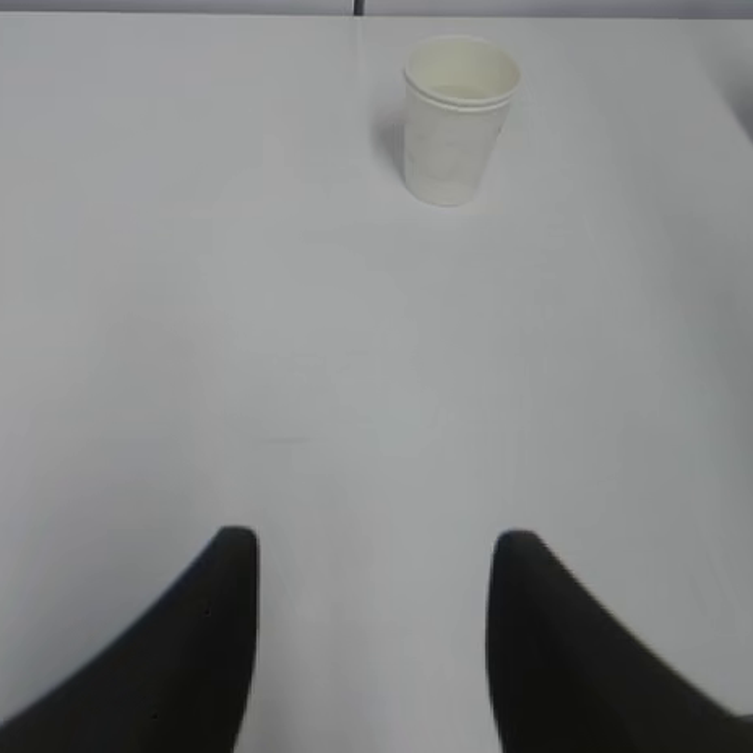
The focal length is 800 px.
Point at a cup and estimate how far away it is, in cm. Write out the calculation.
Position in the image: (461, 81)
Edge pixels: (418, 197), (474, 38)
Size in the image = √((474 − 418)² + (197 − 38)²) = 169 px
True size ≈ 10.3 cm
Depth = focal length × true size / size in the image = 800 × 10.3 / 169 = 48.8 cm
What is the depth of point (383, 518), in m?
0.378
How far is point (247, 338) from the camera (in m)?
0.442
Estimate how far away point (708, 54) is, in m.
0.676
